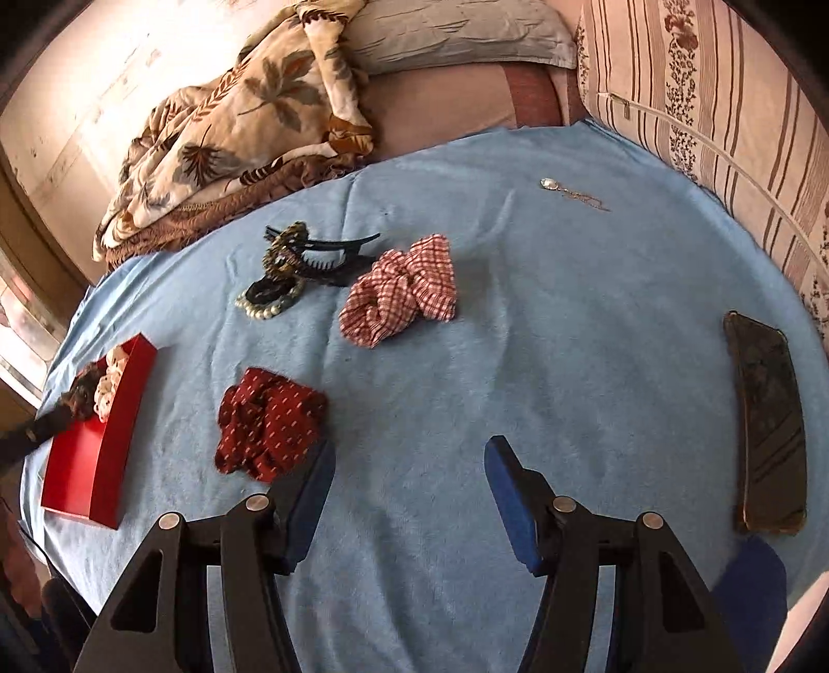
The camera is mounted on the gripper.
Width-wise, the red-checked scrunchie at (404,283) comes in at 0.08 m.
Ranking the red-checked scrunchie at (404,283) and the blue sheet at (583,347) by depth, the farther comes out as the red-checked scrunchie.
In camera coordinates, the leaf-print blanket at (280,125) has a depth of 0.38 m.
